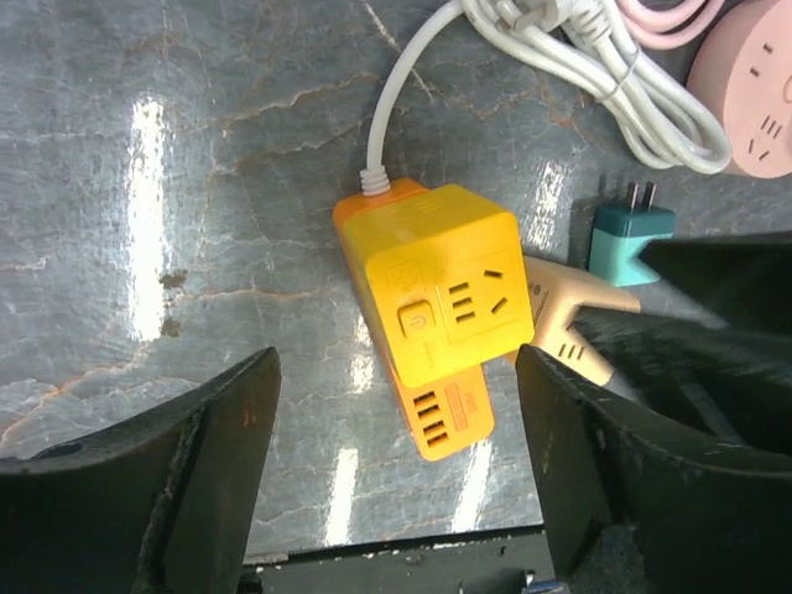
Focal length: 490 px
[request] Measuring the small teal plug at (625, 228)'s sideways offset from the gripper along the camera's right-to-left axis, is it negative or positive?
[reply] negative
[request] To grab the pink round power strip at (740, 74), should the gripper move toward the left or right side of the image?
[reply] right
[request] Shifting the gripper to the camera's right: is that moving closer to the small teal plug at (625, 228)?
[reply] yes
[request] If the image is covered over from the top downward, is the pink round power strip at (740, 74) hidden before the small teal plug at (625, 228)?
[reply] yes
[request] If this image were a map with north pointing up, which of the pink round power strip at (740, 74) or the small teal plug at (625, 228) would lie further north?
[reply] the pink round power strip
